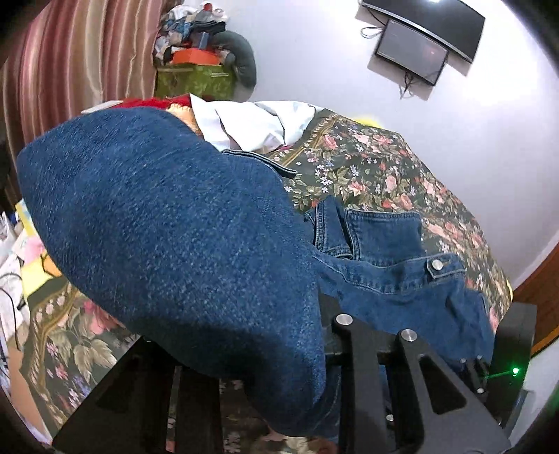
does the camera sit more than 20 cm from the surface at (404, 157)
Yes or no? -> Yes.
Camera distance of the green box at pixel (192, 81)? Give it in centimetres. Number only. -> 101
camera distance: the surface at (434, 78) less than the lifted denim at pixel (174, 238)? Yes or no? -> No.
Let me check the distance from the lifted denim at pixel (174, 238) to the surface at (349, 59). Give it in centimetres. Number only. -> 147
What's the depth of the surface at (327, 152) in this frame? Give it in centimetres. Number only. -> 46
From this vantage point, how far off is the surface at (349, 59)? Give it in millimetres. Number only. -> 989
